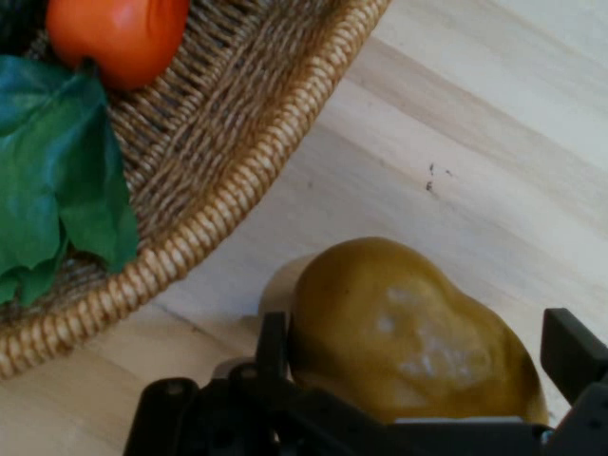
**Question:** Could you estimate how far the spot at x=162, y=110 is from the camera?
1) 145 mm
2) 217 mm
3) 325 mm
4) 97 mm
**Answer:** 2

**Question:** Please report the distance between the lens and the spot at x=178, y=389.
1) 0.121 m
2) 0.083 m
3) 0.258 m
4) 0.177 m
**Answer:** 1

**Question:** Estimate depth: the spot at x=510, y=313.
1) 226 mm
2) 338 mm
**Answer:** 1

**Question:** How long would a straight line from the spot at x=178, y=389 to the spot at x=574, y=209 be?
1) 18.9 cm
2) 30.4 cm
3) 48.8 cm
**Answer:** 1

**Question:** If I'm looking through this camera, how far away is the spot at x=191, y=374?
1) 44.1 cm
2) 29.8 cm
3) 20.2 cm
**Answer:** 3

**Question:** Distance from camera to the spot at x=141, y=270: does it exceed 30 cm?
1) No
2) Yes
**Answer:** 1

